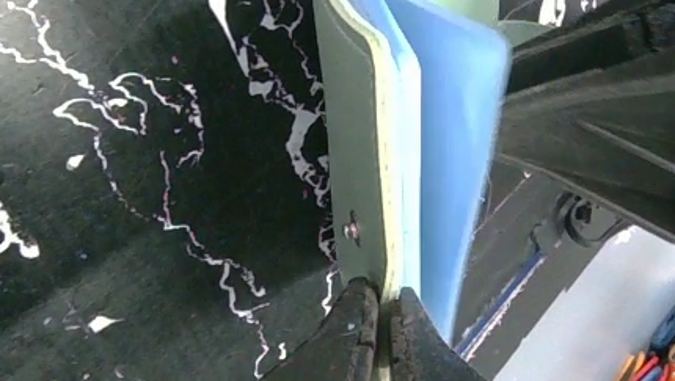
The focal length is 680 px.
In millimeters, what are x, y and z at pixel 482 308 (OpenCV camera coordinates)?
(74, 59, 337)

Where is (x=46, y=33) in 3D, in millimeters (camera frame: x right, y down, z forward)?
(-56, -30, 136)

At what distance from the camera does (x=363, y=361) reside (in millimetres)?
97

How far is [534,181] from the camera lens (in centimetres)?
32.9

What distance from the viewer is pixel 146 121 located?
0.159 meters

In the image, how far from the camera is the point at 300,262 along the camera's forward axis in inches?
8.53

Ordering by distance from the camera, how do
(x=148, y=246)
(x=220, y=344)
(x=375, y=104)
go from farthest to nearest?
1. (x=220, y=344)
2. (x=148, y=246)
3. (x=375, y=104)

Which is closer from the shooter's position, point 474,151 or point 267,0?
point 474,151

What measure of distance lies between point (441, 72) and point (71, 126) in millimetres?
78

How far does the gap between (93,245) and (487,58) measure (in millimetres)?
97

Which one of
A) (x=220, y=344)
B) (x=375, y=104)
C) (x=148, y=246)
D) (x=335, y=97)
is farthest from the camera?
(x=220, y=344)

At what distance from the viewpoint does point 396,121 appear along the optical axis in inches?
5.00

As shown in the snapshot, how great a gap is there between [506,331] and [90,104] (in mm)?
284

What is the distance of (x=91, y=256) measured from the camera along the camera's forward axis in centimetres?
16.0

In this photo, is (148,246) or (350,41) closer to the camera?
(350,41)

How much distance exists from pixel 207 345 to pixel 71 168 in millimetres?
73

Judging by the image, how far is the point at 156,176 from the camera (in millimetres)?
166

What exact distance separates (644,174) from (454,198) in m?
0.089

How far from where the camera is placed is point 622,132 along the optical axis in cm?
19.0

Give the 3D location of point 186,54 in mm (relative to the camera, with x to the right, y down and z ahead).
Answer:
(-34, -31, 160)

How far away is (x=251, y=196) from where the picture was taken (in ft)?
0.627

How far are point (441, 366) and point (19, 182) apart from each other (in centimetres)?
9.7

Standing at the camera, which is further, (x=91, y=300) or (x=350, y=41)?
(x=91, y=300)
